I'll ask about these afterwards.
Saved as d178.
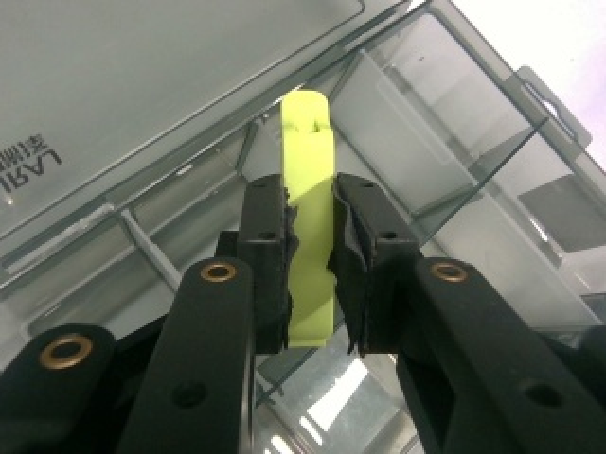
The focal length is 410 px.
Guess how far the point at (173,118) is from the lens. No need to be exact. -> 0.15 metres
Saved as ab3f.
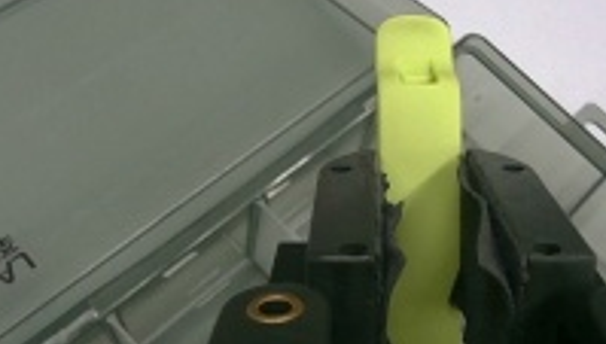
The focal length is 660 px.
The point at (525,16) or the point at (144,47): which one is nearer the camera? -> The point at (144,47)
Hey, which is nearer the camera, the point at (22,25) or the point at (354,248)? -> The point at (354,248)
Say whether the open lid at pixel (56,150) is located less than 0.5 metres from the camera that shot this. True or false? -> True
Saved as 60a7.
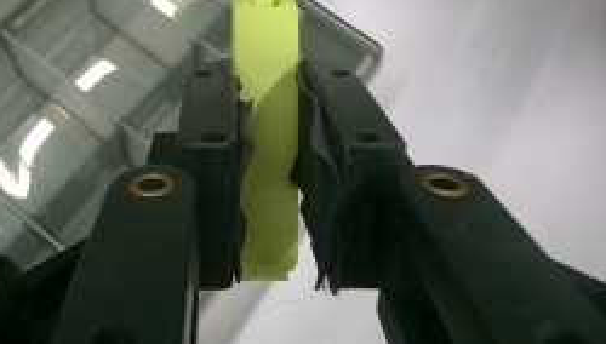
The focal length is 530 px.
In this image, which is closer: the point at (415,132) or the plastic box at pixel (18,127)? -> The plastic box at pixel (18,127)
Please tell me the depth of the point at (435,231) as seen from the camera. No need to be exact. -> 0.06 metres
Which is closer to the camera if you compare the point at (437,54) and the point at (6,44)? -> The point at (6,44)
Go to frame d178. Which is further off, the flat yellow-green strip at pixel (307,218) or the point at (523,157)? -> The point at (523,157)
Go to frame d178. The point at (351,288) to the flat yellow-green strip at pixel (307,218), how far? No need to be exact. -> 0.02 metres
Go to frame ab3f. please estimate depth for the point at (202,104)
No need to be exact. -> 0.24 metres
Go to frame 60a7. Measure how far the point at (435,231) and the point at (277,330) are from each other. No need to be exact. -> 0.17 metres
